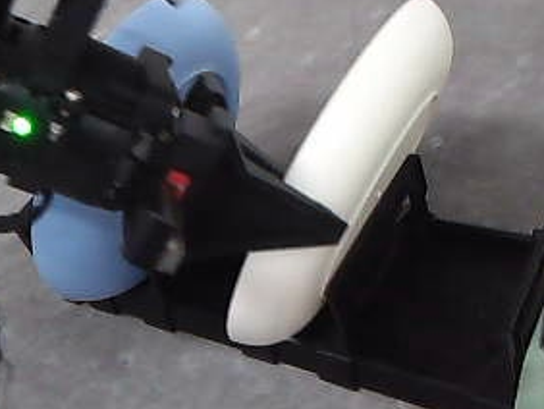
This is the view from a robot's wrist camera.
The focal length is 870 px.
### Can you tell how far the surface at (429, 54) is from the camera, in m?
The camera is 0.393 m from the surface at (429, 54).

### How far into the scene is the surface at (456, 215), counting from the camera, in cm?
Close to 55.1 cm.

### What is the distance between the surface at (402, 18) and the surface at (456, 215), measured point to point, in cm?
Close to 18.5 cm.

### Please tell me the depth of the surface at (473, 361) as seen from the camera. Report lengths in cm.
I'd say 46.7 cm.

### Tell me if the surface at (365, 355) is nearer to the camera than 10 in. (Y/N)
N

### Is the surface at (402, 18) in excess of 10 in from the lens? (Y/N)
Y

